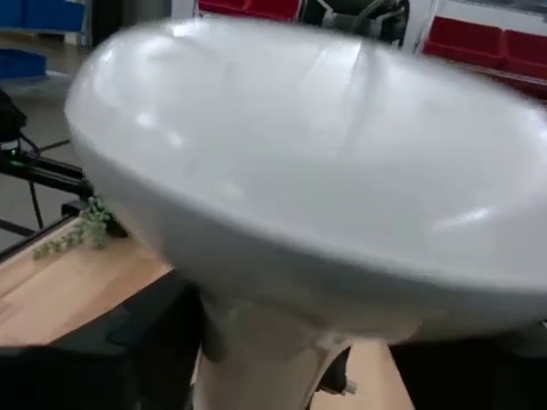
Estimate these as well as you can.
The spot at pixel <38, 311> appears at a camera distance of 402 millimetres.
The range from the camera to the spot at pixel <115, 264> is 504 millimetres.
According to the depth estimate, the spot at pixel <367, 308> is 59 millimetres from the camera.
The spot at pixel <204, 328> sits 91 millimetres from the camera.
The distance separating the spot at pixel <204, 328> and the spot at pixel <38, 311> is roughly 408 millimetres.
